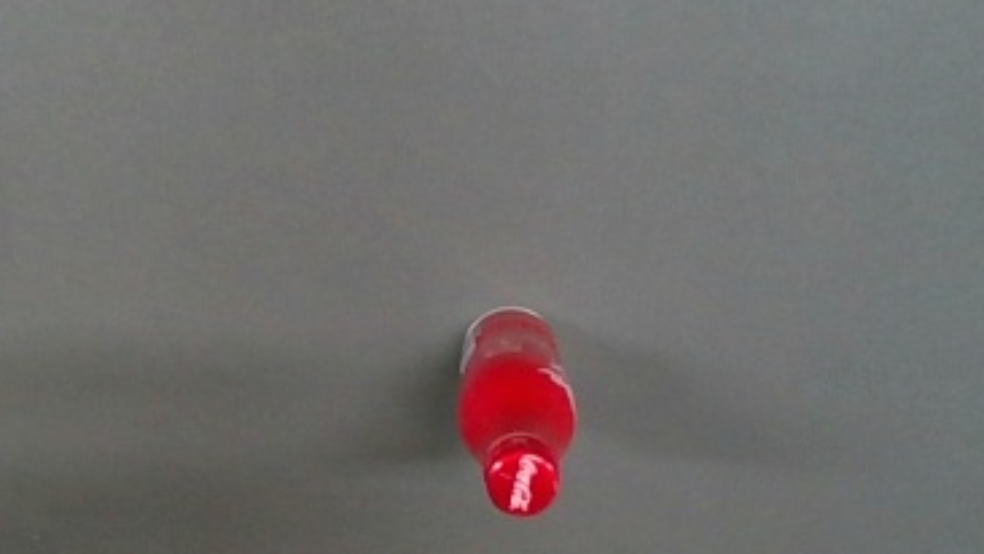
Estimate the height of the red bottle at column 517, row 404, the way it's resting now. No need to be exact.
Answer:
It stands 19 centimeters high.
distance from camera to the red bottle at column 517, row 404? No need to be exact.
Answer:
About 43 centimeters from the camera.
